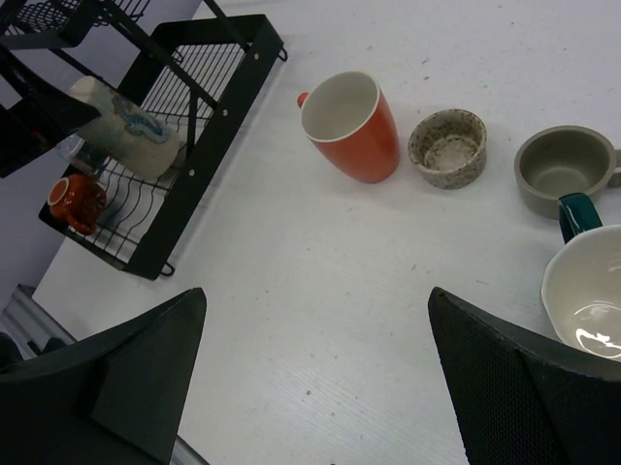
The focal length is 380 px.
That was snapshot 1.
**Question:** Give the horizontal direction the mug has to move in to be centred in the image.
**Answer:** right

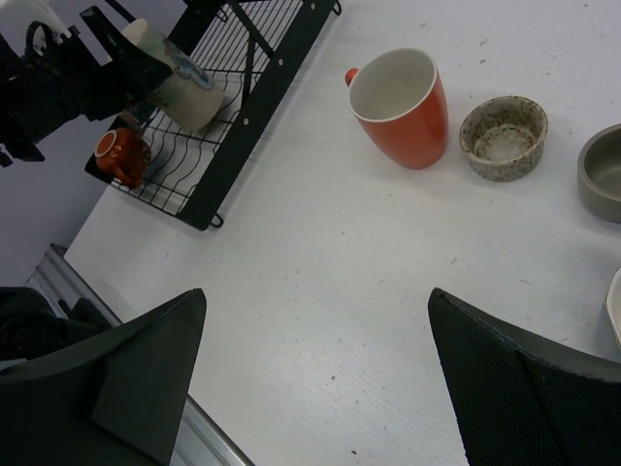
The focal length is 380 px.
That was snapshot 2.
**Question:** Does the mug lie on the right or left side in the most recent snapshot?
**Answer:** left

